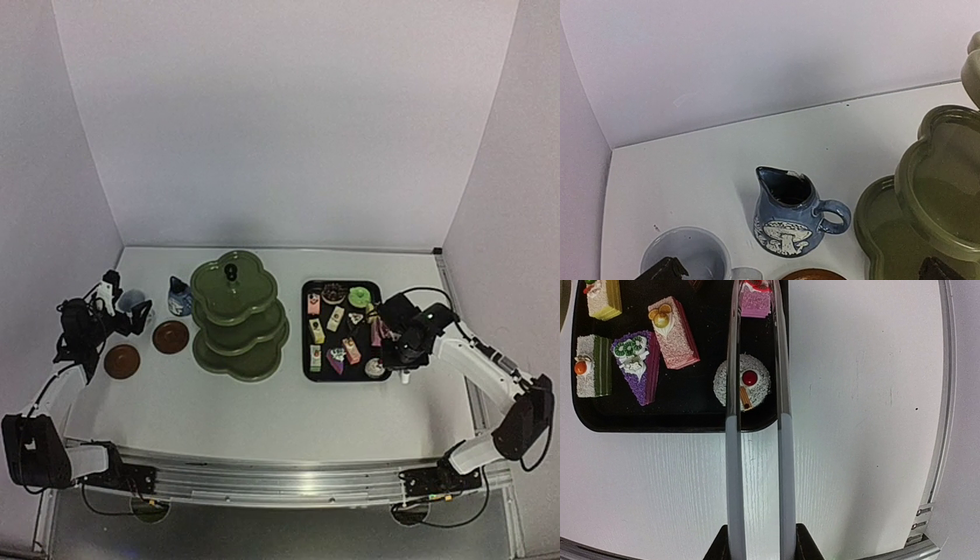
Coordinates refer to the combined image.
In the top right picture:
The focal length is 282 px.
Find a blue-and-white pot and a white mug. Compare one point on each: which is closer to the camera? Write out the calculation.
Blue-and-white pot: pixel (786, 217), depth: about 29.5 cm
White mug: pixel (695, 268), depth: about 26.7 cm
Compare the depths: 26.7 < 29.5
Closer to the camera: white mug
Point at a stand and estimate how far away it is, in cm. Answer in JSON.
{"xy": [975, 211], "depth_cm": 22.3}
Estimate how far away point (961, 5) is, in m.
0.56
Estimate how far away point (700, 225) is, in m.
0.35
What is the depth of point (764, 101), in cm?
54.4
